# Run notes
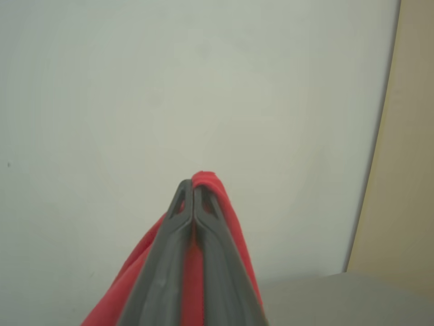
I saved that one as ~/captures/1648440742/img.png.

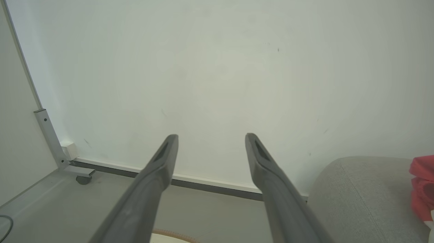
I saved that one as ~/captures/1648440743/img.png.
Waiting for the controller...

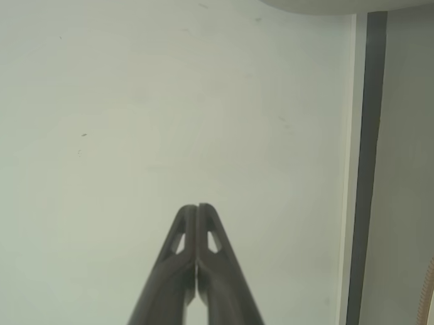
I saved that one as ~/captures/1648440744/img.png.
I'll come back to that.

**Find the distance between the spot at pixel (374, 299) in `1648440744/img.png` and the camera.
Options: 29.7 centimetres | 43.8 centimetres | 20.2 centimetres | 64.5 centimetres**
64.5 centimetres

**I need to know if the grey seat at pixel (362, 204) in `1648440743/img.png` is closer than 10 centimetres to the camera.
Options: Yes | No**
No

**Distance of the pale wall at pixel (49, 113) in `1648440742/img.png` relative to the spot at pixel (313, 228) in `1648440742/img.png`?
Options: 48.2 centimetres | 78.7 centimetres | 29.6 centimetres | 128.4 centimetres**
78.7 centimetres

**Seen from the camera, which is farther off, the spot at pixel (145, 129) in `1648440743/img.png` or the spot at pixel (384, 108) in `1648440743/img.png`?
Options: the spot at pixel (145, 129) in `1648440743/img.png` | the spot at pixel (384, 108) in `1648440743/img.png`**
the spot at pixel (145, 129) in `1648440743/img.png`

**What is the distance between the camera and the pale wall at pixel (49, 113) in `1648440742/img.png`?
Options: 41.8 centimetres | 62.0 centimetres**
41.8 centimetres

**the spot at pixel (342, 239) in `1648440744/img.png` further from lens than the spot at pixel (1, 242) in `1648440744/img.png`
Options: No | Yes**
Yes

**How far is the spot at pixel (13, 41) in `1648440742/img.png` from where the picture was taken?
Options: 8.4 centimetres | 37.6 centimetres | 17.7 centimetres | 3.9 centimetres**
37.6 centimetres

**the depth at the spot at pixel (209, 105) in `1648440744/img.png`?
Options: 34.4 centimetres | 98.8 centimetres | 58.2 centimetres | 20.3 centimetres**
58.2 centimetres

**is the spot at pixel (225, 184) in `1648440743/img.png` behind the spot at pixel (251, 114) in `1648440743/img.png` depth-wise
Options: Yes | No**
Yes

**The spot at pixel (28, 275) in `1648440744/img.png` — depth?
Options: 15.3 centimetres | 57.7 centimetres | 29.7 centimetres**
57.7 centimetres

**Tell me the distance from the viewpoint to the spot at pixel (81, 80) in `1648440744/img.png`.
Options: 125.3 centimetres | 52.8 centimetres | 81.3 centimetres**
52.8 centimetres

